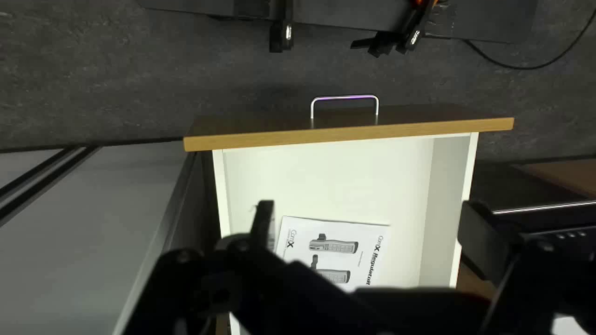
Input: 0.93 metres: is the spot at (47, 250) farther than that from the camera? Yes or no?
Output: No
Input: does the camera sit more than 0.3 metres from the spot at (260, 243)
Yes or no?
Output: No
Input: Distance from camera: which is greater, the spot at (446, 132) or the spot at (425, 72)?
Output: The spot at (425, 72)
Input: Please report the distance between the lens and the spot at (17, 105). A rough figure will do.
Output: Around 1.15 metres
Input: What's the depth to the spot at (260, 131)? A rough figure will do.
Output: Around 0.44 metres
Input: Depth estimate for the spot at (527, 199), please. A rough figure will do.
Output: Around 0.96 metres
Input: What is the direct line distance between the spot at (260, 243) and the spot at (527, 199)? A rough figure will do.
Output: Around 1.07 metres
